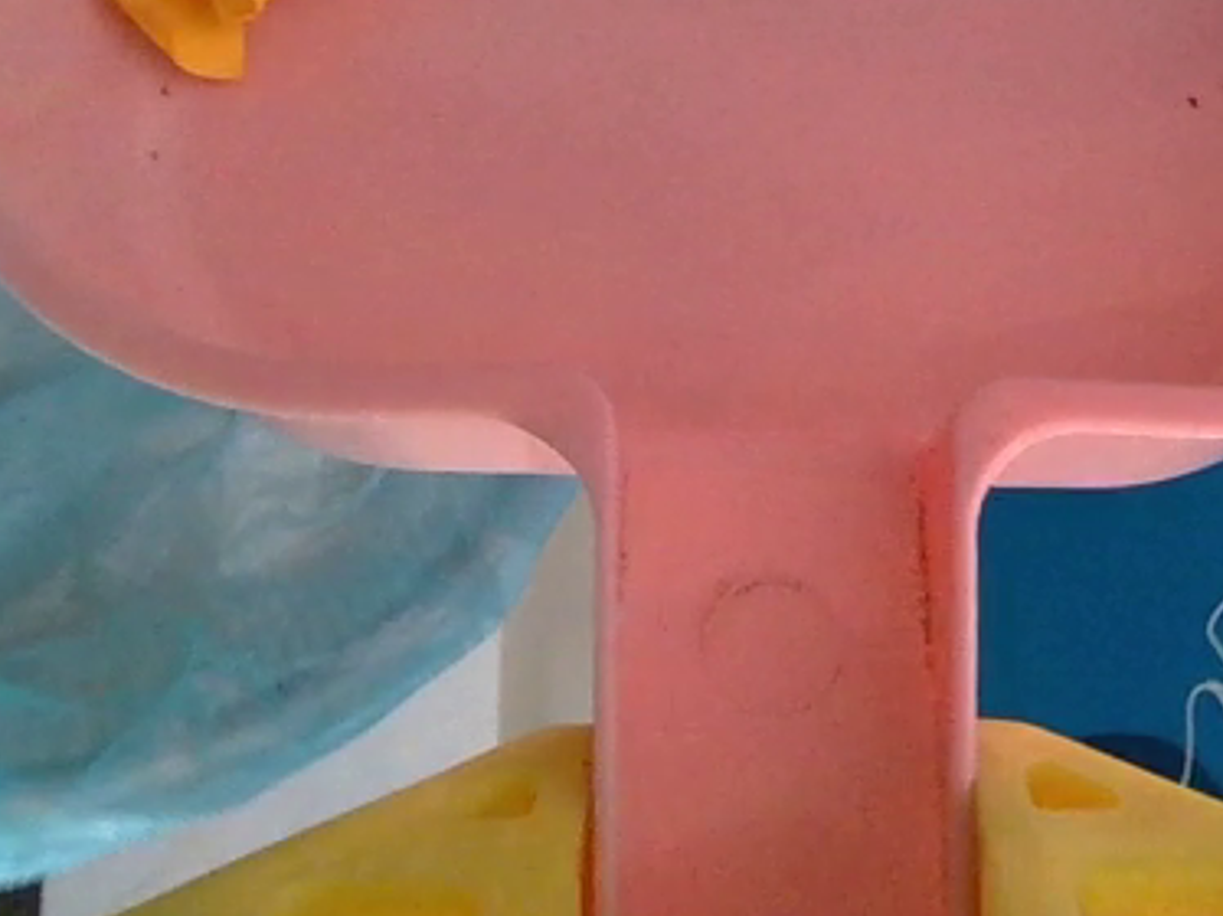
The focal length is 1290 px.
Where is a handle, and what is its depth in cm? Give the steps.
Location: (783, 914)
Edge pixels: (596, 768), (969, 768)
Apparent size = 969 - 596 = 373 px
True size ≈ 2.4 cm
Distance from the camera = focal length * true size / apparent size = 1290 * 2.4 / 373 = 8.3 cm
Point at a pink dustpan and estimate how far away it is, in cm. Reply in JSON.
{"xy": [923, 37], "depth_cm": 14.4}
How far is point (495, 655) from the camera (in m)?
0.680
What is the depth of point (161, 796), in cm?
13.7
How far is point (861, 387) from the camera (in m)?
0.131
